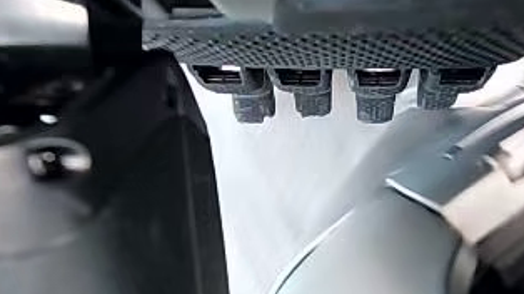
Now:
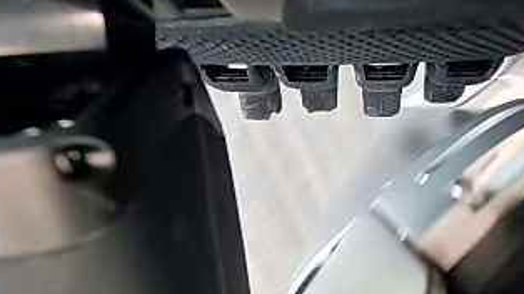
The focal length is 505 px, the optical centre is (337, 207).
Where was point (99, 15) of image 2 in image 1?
moved
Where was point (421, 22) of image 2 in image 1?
on the gripper
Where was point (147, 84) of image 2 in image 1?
on the gripper
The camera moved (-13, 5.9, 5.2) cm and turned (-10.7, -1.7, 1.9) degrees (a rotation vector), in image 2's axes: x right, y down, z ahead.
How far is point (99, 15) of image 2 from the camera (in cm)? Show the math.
Match in image 1: it moved, so can't triangulate
Depth by eye ≈ 5.6 cm
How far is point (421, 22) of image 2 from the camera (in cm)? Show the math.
Match in image 1: it moves with the camera, so can't triangulate
Depth by eye ≈ 6.9 cm
